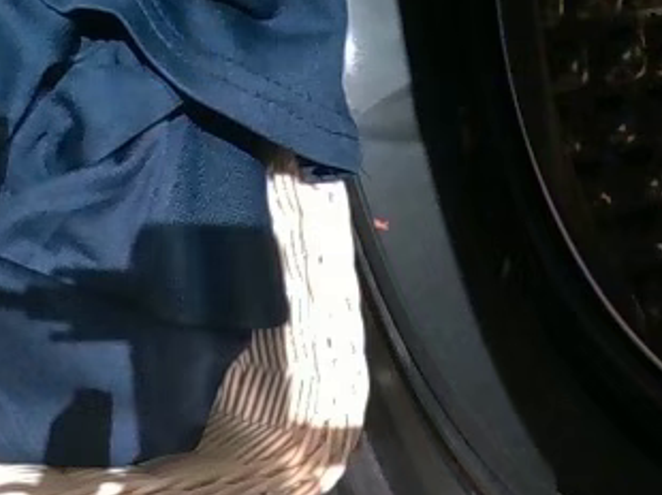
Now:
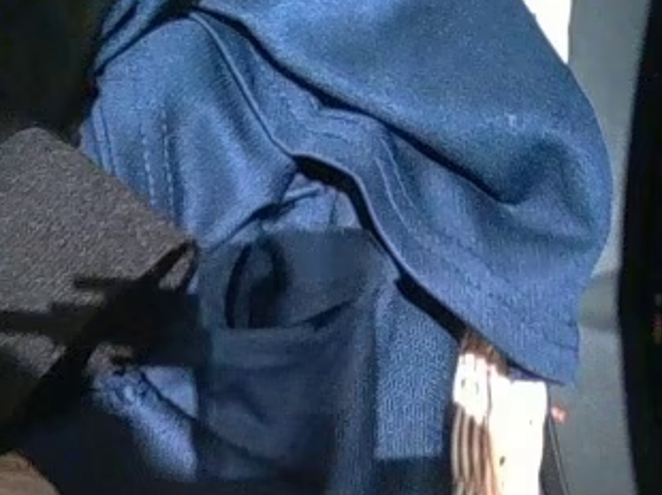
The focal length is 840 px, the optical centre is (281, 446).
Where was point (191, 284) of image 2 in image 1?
[4, 149]
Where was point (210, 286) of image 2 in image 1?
[21, 147]
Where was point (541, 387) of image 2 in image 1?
[340, 185]
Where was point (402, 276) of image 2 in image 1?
[184, 100]
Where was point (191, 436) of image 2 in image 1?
[33, 285]
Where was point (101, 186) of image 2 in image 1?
out of view
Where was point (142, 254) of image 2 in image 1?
out of view
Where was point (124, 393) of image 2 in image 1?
out of view
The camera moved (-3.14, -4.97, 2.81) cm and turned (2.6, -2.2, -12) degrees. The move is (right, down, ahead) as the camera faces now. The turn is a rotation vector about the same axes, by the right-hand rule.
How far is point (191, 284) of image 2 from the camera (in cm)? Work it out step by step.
In image 1: (4, 149)
Lens distortion: small
Corrected for the turn = (4, 149) rotated by (-2.6, 2.2, 12) degrees = (105, 148)
Disparity in y = 148 − 284 = -136 px
Pixels from centre = 148 − 446 = -298 px
Depth = (focal length × move down − pixels from centre × move ahead) ÷ disparity = (840 × (-4.97) − (-298) × 2.81) ÷ (-136) = (-4174.8 − (-837.38)) ÷ (-136) = -3337.42 ÷ (-136) = 24.5 cm
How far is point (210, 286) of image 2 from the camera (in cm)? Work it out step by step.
In image 1: (21, 147)
Lens distortion: small
Corrected for the turn = (21, 147) rotated by (-2.6, 2.2, 12) degrees = (121, 149)
Disparity in y = 149 − 286 = -137 px
Pixels from centre = 149 − 446 = -297 px
Depth = (focal length × move down − pixels from centre × move ahead) ÷ disparity = (840 × (-4.97) − (-297) × 2.81) ÷ (-137) = (-4174.8 − (-834.57)) ÷ (-137) = -3340.23 ÷ (-137) = 24.4 cm
